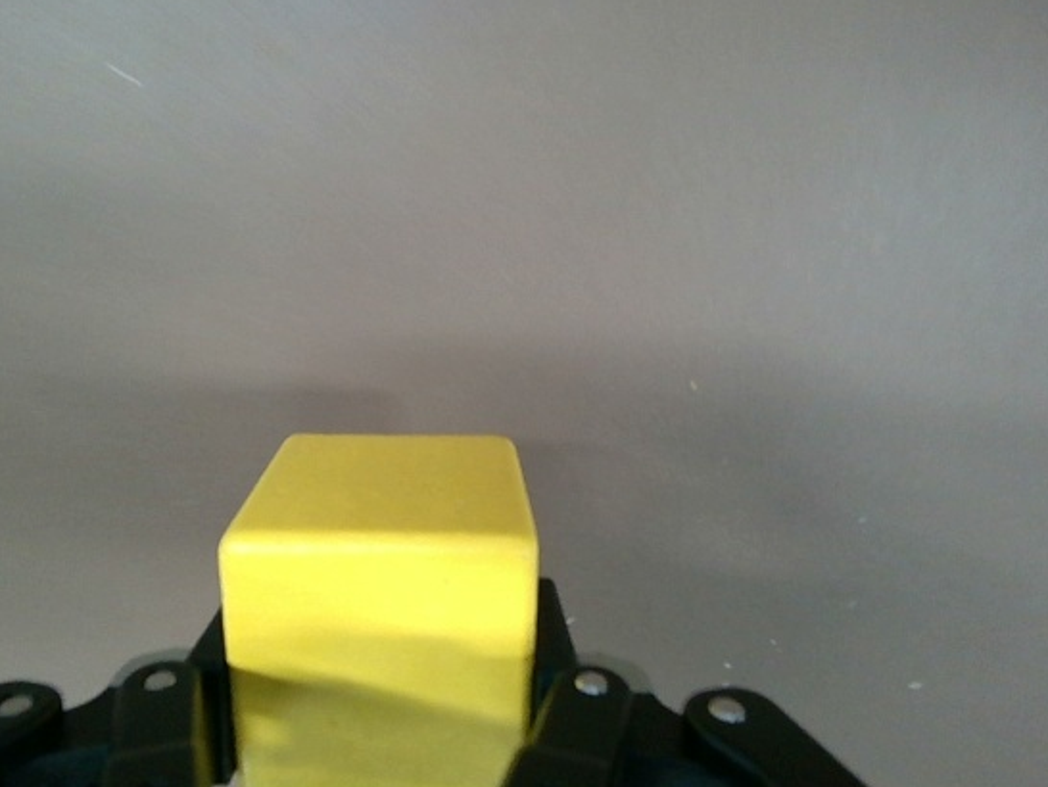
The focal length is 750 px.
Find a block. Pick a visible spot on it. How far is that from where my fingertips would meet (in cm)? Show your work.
Where the fingertips would meet: at (401, 619), depth ≈ 16.4 cm
Block: at (379, 555), depth ≈ 11.3 cm
Forward = object depth − fingertip depth = 11.3 − 16.4 = -5.1 cm
Right of the fingertips ≈ 0.0 cm
Down from the fingertips ≈ -2.8 cm
Total distance = √(forward² + right² + down²) = √((-5.1)² + 0.0² + (-2.8)²) = 5.8 cm
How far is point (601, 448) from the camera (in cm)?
21.5
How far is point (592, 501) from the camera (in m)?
0.218
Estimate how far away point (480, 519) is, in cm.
12.1
